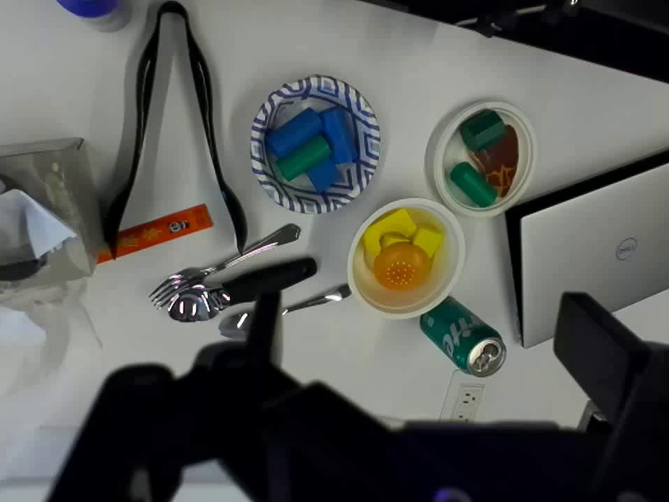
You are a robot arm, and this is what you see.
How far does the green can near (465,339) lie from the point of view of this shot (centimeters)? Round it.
63 centimeters
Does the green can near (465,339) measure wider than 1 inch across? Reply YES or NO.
YES
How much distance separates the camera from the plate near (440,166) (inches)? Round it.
25 inches
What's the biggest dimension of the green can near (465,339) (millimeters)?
112 millimeters
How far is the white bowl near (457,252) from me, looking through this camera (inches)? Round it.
25 inches
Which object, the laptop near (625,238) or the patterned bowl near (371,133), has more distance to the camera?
The laptop
